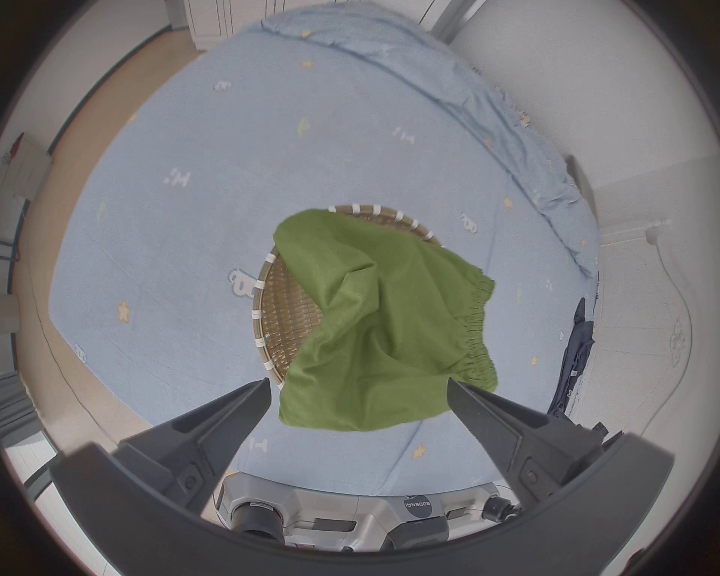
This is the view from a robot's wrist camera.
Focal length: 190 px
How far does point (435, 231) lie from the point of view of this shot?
Estimated at 0.342 meters.
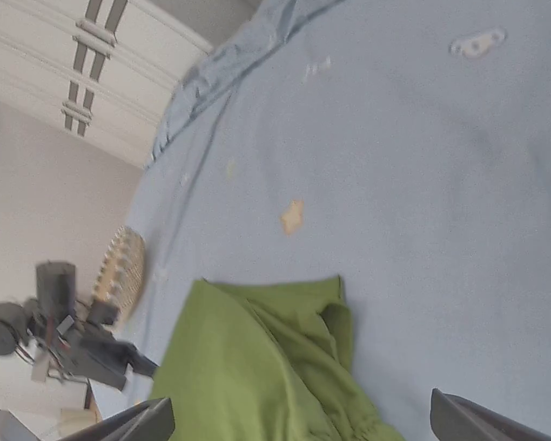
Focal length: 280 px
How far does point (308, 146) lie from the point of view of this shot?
Estimated at 0.315 meters.
